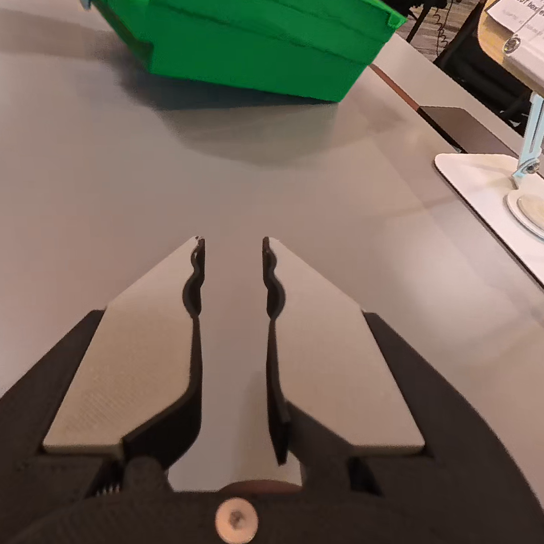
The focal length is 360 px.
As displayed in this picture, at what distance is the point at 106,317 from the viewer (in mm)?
88

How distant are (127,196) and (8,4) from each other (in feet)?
1.039

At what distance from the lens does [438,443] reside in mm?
67

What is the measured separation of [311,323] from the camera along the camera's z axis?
0.302ft

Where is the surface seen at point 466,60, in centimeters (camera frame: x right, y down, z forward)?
(95.2, -105.0, 191.9)

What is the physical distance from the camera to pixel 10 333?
17.5 cm

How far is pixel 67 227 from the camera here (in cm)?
22.5

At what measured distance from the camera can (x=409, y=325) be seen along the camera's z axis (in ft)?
0.898

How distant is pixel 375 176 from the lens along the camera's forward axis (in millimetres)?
387

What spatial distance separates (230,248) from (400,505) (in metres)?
0.217

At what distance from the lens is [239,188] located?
306 mm

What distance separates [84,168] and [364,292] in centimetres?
23.3

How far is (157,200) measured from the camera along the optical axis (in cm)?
26.7

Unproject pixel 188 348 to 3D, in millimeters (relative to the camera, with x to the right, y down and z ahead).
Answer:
(-20, 18, 81)

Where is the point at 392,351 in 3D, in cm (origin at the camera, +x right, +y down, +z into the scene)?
(2.7, 1.9, 8.6)
